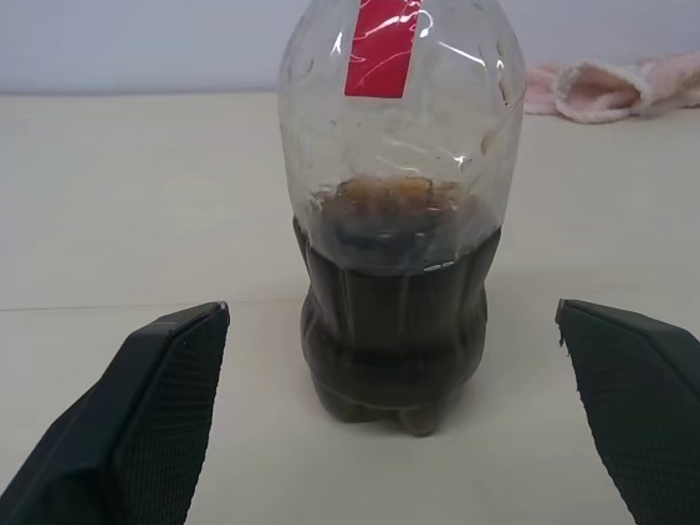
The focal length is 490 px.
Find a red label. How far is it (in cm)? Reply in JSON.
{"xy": [383, 40], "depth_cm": 10.3}
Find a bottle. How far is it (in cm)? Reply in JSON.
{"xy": [402, 74], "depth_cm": 10.6}
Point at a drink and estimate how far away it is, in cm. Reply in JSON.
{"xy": [392, 341], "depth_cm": 14.6}
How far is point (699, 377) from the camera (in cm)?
6.5
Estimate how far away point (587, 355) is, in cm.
9.1
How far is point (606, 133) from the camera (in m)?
0.405
